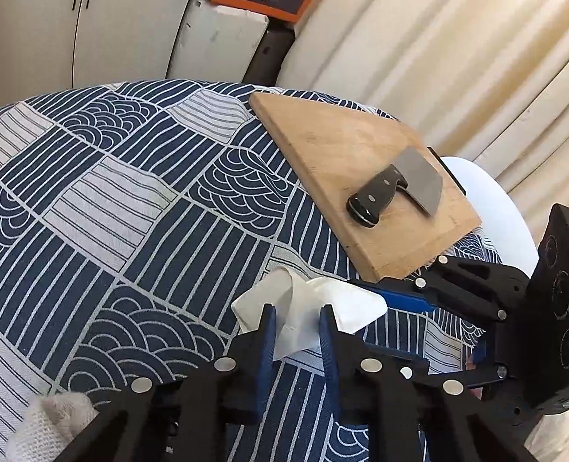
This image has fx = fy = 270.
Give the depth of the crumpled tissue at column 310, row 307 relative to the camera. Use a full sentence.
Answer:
By my estimate, the crumpled tissue at column 310, row 307 is 125 millimetres from the camera.
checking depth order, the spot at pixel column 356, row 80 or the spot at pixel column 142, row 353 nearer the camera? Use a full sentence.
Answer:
Of the two, the spot at pixel column 356, row 80 and the spot at pixel column 142, row 353, the one nearest the camera is the spot at pixel column 142, row 353.
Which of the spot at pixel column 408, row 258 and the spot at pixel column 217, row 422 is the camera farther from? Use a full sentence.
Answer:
Of the pair the spot at pixel column 408, row 258 and the spot at pixel column 217, row 422, the one farther out is the spot at pixel column 408, row 258.
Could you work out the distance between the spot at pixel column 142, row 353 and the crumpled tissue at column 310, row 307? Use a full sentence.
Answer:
As the crow flies, the spot at pixel column 142, row 353 to the crumpled tissue at column 310, row 307 is 91 millimetres.
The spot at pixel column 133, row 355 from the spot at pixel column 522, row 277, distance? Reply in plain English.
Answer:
Straight-line distance, the spot at pixel column 133, row 355 to the spot at pixel column 522, row 277: 249 millimetres.
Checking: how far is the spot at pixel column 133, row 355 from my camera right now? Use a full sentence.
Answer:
The depth of the spot at pixel column 133, row 355 is 115 millimetres.
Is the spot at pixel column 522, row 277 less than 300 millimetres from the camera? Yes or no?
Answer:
yes
